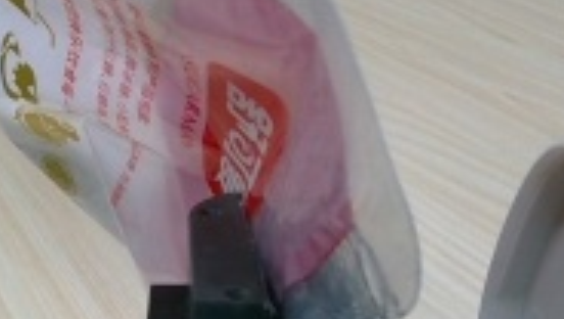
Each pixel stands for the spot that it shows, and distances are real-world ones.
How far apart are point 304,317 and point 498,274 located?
0.263 feet

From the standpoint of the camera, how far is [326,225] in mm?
96

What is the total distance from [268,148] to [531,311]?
7.5cm

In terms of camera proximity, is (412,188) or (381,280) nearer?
(381,280)

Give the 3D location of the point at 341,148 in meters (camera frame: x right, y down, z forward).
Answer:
(0.008, -0.001, 0.096)

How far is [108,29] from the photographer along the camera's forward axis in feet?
0.52

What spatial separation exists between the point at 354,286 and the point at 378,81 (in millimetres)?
380

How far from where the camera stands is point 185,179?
0.518 feet

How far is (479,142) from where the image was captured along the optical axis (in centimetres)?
40.6

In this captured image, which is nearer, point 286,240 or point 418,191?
point 286,240

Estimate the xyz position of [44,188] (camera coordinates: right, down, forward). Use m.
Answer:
(-0.143, 0.017, 0.385)

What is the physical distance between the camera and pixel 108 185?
17.2 centimetres

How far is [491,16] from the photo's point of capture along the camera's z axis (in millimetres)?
522

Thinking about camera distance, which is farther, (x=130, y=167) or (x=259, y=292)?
(x=130, y=167)

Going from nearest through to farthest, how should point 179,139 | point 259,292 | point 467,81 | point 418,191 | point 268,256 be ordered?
point 259,292 < point 268,256 < point 179,139 < point 418,191 < point 467,81

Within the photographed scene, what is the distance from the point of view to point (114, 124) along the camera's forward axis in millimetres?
167

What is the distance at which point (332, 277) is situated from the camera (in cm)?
9.2

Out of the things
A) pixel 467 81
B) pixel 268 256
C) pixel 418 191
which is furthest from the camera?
pixel 467 81

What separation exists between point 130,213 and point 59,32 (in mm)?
50

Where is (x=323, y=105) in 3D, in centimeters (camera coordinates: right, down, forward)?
(0.6, -0.8, 10.2)

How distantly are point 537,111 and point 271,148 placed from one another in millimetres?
345

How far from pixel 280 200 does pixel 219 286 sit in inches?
1.14

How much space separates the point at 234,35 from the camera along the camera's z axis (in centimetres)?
12.3
